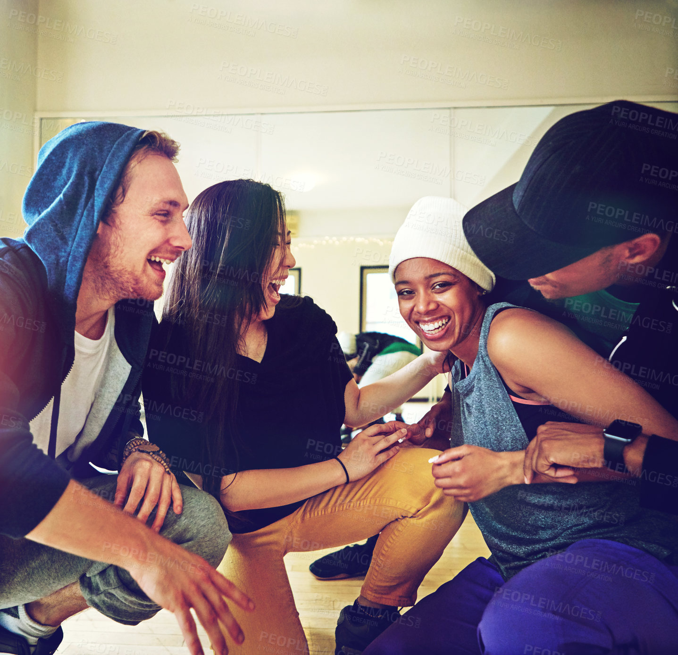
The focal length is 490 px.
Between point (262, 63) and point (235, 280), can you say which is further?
point (262, 63)

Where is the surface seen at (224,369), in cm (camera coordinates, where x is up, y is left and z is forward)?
(-10, 28, 121)

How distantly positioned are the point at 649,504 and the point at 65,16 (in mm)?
2341

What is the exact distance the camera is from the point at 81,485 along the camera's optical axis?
2.92 feet

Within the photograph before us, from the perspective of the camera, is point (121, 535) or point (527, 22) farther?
point (527, 22)

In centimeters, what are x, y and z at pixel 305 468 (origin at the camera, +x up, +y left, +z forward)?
(-36, 8, 125)

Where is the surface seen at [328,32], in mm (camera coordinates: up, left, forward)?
(1109, 39, 1857)

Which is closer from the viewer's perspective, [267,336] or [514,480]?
[514,480]

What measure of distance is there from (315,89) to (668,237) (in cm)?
136

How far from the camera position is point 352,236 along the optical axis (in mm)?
1448

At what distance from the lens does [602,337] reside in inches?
43.3

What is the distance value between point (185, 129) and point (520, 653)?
6.11 feet

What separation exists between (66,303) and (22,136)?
1.21m

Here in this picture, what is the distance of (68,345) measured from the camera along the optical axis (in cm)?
102

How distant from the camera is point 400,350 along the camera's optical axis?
1432 mm

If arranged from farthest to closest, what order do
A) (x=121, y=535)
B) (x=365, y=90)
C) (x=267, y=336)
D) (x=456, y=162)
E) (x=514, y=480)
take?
1. (x=365, y=90)
2. (x=456, y=162)
3. (x=267, y=336)
4. (x=514, y=480)
5. (x=121, y=535)

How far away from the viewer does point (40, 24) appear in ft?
5.99

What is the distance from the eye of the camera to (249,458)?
123 centimetres

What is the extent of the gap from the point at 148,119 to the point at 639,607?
2.08 m

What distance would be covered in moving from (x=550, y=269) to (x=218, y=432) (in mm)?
854

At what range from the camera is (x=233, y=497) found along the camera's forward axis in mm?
1199

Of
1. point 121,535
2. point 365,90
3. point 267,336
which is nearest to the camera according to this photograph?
point 121,535

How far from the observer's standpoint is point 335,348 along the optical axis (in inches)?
54.0
